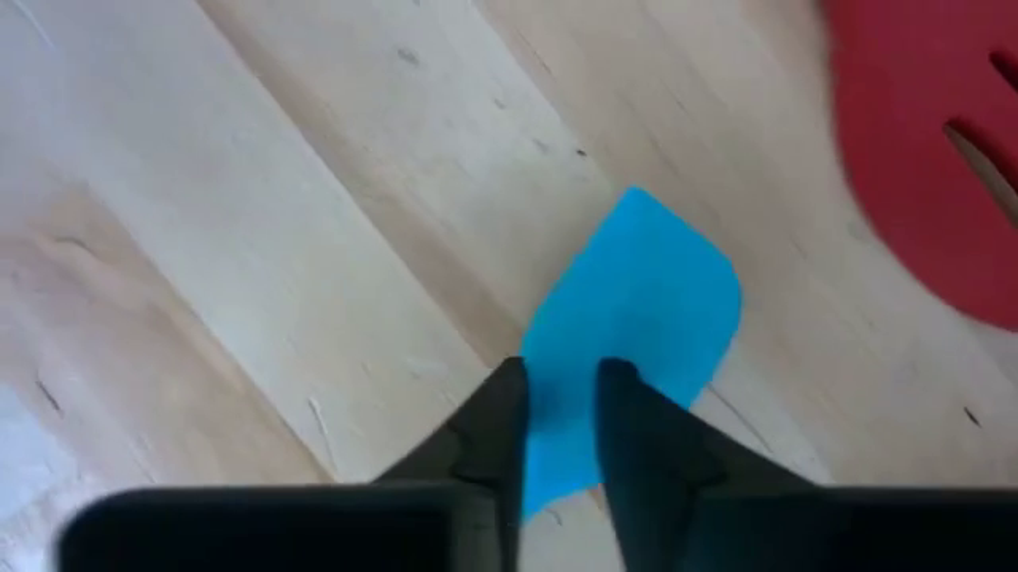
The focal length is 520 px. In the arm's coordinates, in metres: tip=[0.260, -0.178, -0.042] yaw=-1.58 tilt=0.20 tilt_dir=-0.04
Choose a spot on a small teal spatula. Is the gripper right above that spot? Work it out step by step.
Small teal spatula: pixel (637, 302)
Going straight down, the gripper lands at: (561, 380)
Error right in the image ≈ 0.015 m
Error up in the image ≈ 0.017 m
Image right, in the arm's axes = (cos(yaw), sin(yaw)) = (cos(-1.58), sin(-1.58)) = (-0.009, -1.000)
Image up, in the arm's axes = (-sin(yaw), cos(yaw)) = (1.000, -0.009)
Move = error right × image right + error up × image up = 0.015 × (-0.009, -1.000) + 0.017 × (1.000, -0.009) = (0.017, -0.015) m
New position = tip + move = (0.260, -0.178) + (0.017, -0.015) = (0.277, -0.193) m
Length of the move = √(0.017² + (-0.015)²) = 0.023 m
Lined up (within 0.02 m)? 0.023 ≥ 0.02, so no
